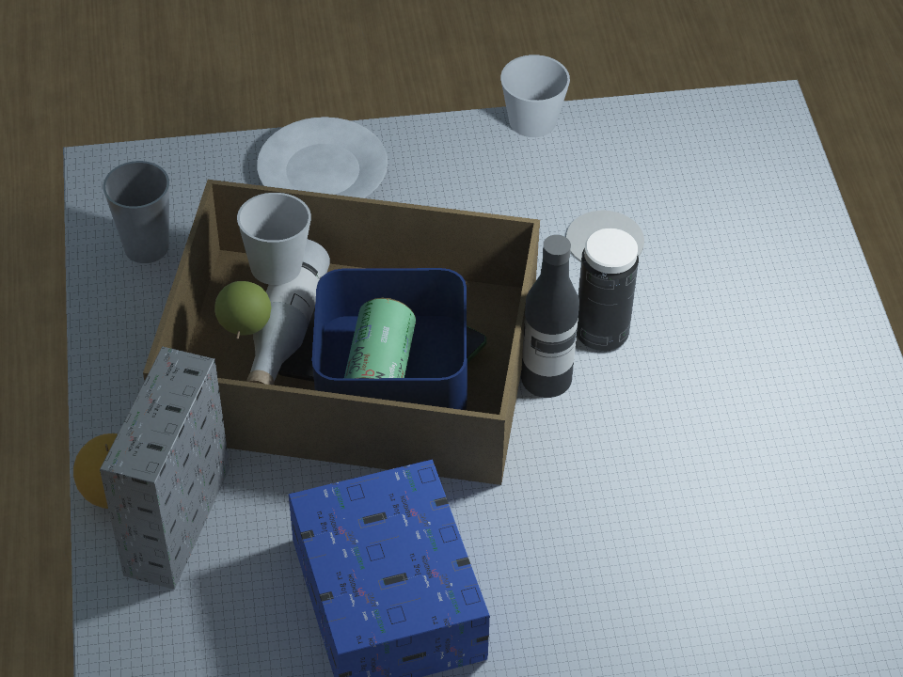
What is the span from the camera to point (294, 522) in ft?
6.644

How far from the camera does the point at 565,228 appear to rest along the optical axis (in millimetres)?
2396

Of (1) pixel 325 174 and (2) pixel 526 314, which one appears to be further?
(1) pixel 325 174

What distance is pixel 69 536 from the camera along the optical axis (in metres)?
3.154

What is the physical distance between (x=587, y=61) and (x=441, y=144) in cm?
148.1

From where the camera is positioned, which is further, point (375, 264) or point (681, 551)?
point (375, 264)

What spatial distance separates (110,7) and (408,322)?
2.052 m

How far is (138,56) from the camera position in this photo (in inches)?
153.64

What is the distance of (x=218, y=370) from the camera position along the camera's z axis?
88.22 inches

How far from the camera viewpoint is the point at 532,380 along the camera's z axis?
2.209 m

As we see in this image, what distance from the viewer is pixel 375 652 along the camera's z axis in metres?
1.920

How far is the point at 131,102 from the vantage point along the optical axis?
12.518ft

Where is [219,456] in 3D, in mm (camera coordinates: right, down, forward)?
(-255, 130, 2104)

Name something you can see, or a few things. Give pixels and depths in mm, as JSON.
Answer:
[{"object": "bin", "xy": [429, 338], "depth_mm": 2233}, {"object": "can", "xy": [381, 339], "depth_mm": 2145}]

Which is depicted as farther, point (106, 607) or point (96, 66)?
point (96, 66)

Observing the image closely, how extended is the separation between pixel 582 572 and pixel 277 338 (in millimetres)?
438

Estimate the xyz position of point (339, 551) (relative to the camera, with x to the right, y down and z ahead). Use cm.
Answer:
(-11.7, 22.1, 198.0)

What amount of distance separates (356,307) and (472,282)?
166mm
